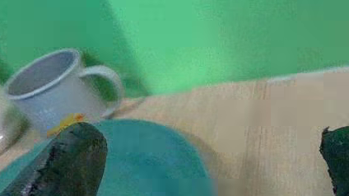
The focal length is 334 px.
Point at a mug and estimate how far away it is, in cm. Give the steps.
Location: (52, 88)
Edge pixels: (16, 105), (114, 72)
Size in pixels = sqrt((114 - 16)^2 + (105 - 72)^2) = 103 px
Actual size: about 10.1 cm
Distance from the camera = focal length * actual size / size in pixels = 334 * 10.1 / 103 = 32.8 cm
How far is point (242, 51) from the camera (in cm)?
33.3
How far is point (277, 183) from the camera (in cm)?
24.5
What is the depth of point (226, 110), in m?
0.329
